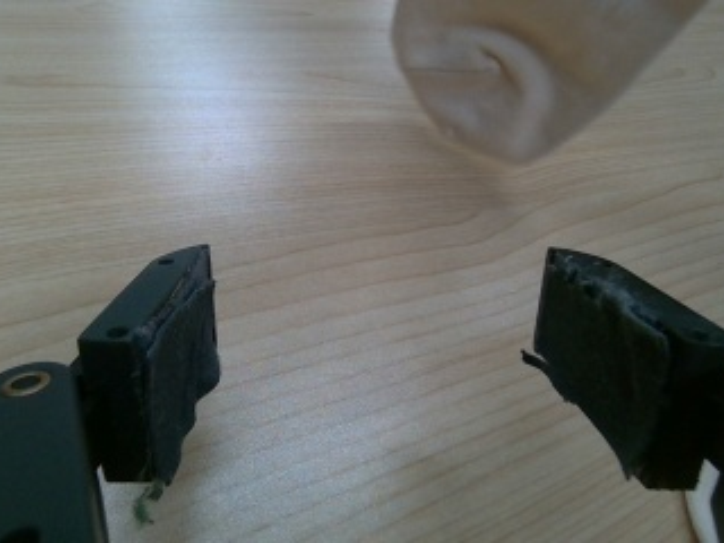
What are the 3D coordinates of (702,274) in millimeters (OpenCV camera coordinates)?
(132, 1, 199)

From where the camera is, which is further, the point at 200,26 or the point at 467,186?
the point at 200,26

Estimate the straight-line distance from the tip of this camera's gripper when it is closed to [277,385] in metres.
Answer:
0.032

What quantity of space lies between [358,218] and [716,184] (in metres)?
0.194

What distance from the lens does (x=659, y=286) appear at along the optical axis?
0.187 metres

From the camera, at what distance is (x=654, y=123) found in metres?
0.279

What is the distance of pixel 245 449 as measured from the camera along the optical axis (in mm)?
109

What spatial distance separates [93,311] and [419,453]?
0.290 feet

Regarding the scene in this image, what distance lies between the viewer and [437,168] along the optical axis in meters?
0.198

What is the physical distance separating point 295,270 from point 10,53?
0.141 meters

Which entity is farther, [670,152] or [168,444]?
[670,152]

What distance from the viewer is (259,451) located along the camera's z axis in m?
0.109

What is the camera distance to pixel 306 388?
123 millimetres

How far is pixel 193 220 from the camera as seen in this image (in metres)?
0.147

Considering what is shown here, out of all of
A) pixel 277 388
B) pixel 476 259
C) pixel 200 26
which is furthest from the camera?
pixel 200 26

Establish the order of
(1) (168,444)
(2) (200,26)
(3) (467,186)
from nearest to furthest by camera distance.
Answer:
(1) (168,444) → (3) (467,186) → (2) (200,26)

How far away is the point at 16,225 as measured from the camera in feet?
0.422

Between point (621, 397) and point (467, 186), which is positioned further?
point (467, 186)

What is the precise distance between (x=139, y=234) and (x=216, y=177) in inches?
1.37

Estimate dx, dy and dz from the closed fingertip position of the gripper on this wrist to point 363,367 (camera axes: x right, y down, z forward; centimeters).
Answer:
(-0.2, 1.8, 1.7)

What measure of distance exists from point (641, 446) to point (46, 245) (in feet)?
0.462

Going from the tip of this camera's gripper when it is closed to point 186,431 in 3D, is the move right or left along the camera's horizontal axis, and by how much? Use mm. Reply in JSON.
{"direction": "left", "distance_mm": 31}

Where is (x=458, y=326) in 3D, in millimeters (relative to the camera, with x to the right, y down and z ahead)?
(28, 17, 149)

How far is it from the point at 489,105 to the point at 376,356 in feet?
0.380

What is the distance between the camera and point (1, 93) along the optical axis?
0.522 ft

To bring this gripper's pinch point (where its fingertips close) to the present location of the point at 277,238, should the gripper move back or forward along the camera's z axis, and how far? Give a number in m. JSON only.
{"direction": "forward", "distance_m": 0.038}

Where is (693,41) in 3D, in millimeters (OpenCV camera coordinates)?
(254, -177, 393)
